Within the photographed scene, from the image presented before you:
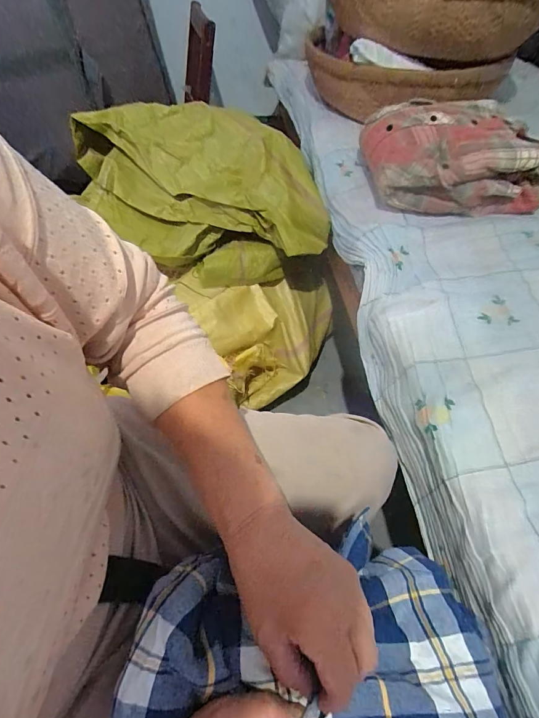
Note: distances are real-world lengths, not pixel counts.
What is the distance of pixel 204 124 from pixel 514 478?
82.7cm

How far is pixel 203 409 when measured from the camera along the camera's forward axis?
10.45 inches

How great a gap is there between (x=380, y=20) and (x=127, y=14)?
561 millimetres

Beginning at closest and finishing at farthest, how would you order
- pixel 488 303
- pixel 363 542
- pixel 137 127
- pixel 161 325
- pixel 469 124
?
pixel 161 325 → pixel 363 542 → pixel 488 303 → pixel 469 124 → pixel 137 127

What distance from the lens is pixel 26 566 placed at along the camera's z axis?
184 millimetres

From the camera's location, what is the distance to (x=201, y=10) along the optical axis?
1064 millimetres

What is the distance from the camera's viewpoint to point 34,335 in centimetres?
18.8

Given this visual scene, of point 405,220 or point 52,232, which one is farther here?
point 405,220

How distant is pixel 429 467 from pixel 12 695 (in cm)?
40.9

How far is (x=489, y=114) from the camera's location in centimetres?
63.5

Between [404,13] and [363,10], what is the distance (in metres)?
0.090

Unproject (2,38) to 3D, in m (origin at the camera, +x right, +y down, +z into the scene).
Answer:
(-0.580, -0.696, 0.860)

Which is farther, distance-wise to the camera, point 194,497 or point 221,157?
point 221,157

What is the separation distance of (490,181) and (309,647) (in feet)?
2.325

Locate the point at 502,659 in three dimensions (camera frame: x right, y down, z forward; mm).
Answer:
(214, 276, 303)

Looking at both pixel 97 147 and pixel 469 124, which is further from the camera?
pixel 97 147

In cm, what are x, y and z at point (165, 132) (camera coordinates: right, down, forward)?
(-20.8, -45.3, 76.7)

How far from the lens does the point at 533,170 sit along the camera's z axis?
59.4 cm

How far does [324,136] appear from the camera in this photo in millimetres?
865

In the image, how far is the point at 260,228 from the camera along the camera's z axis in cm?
75.0

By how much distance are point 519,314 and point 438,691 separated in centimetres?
46.6

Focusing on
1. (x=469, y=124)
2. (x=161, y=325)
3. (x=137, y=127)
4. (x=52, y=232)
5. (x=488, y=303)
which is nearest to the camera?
(x=52, y=232)

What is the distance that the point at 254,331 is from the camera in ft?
2.518
